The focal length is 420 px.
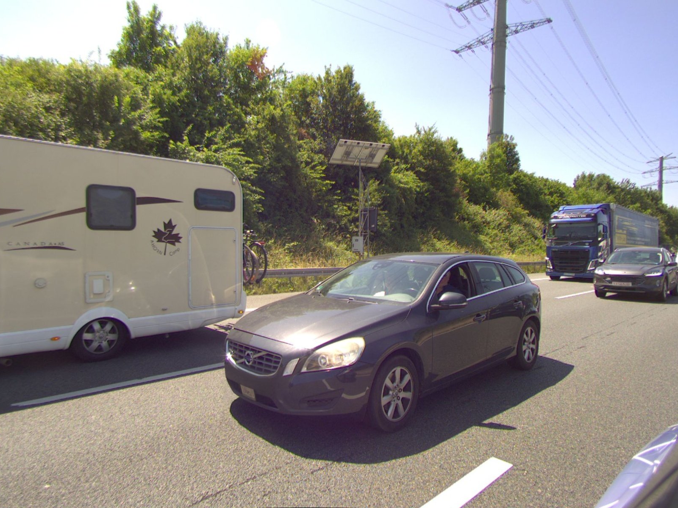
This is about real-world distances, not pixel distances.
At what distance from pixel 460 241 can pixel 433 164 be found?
6425 mm

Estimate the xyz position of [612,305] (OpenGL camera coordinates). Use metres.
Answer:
(7.48, -1.35, -12.11)

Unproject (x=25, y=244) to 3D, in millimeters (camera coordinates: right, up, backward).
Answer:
(-3713, 111, -4740)

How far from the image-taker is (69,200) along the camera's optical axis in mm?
5053

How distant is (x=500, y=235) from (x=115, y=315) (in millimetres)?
37409

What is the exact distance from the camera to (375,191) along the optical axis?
25.1 metres

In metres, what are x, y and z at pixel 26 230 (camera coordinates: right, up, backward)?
(-3.71, 0.26, -4.73)

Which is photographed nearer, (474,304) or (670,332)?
(474,304)

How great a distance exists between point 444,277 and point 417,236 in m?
25.7

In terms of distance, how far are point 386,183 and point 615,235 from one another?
13518mm

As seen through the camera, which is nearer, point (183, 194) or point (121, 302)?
point (121, 302)

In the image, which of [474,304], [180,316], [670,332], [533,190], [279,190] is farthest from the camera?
[533,190]

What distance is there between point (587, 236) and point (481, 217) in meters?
18.7

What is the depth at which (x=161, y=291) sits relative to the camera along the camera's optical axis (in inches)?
233

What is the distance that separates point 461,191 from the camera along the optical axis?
36.0 metres

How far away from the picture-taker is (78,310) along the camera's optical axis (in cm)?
515

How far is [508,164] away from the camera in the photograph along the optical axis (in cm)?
5795

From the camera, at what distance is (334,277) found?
17.0 ft

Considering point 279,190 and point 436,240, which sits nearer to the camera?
point 279,190

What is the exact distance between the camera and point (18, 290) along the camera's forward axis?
184 inches

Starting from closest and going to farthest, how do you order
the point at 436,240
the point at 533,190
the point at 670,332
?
the point at 670,332, the point at 436,240, the point at 533,190

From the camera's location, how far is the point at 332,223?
24.0 meters

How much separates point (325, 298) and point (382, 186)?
23.4 metres
